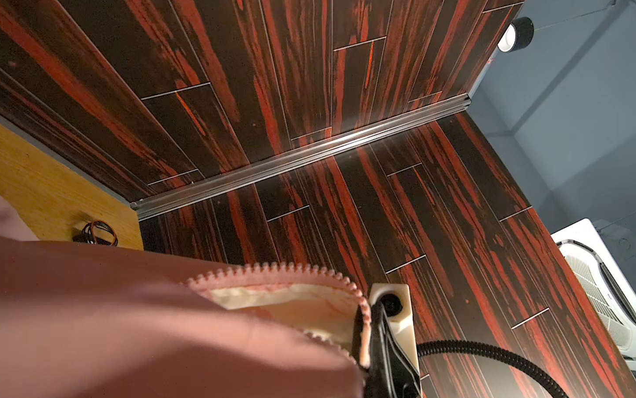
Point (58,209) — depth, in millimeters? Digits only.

497

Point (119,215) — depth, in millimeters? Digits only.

647

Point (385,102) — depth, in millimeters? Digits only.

766

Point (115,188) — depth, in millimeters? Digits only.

698

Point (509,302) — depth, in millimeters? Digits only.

641

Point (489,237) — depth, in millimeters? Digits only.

703

